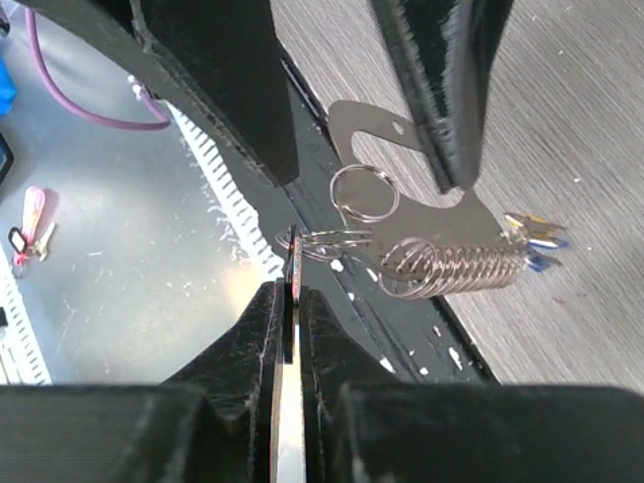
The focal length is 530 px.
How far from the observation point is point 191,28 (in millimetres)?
118

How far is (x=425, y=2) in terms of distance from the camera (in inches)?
3.37

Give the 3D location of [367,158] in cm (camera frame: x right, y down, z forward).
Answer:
(3.8, -7.2, 45.4)

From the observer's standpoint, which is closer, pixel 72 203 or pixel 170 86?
pixel 170 86

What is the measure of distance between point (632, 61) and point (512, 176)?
4.29 inches

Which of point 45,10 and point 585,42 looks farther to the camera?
point 585,42

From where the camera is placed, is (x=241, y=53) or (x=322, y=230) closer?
(x=241, y=53)

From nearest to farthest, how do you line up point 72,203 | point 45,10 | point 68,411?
point 68,411 → point 45,10 → point 72,203

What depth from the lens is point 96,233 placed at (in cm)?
60.6

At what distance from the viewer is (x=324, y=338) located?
10.1 centimetres

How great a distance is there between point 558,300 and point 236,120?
1.063ft

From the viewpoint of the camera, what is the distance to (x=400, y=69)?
0.10 m

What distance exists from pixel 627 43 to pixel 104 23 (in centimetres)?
37.8

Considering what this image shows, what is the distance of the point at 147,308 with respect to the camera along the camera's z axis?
56.6 cm

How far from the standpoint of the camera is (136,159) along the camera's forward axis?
1.901 ft

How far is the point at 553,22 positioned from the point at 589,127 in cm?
8.4

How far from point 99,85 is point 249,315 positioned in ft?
1.94

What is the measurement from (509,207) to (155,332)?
378mm

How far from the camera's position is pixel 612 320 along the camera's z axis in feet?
1.21

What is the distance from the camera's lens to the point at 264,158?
0.14 m

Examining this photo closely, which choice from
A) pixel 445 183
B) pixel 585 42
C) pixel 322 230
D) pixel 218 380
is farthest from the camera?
pixel 322 230

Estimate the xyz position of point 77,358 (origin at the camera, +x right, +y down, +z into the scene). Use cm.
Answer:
(-29.1, 13.9, 61.6)

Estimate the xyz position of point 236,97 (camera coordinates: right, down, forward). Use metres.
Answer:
(-0.022, -0.037, 0.133)
